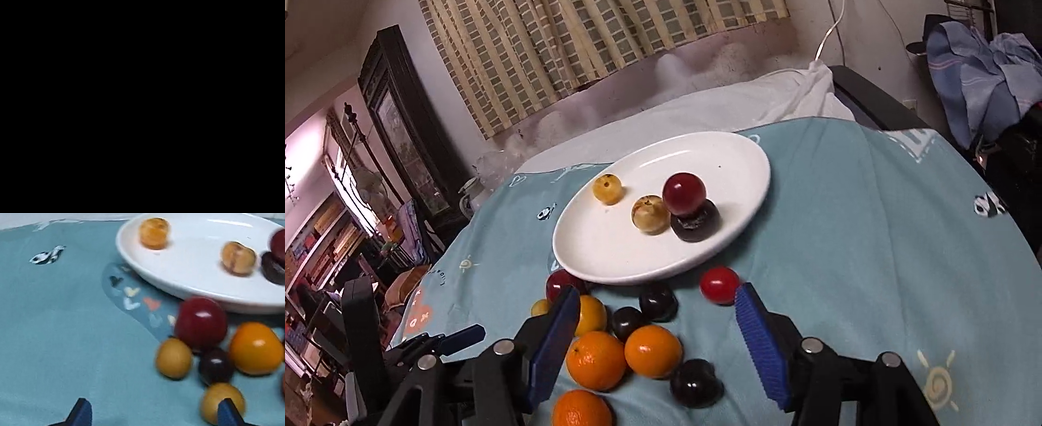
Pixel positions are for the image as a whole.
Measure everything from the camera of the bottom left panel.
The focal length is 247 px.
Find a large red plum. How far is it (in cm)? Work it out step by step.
Location: (201, 324)
Edges: (194, 351), (209, 298)
Span in the image = √((209 - 194)² + (351 - 298)²) = 55 px
Physical span ≈ 3.9 cm
Depth = focal length × physical span / span in the image = 247 × 3.9 / 55 = 17.5 cm
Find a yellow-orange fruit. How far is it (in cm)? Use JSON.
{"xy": [256, 348], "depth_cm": 15.9}
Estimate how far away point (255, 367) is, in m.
0.162
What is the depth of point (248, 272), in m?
0.248
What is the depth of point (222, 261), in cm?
25.4
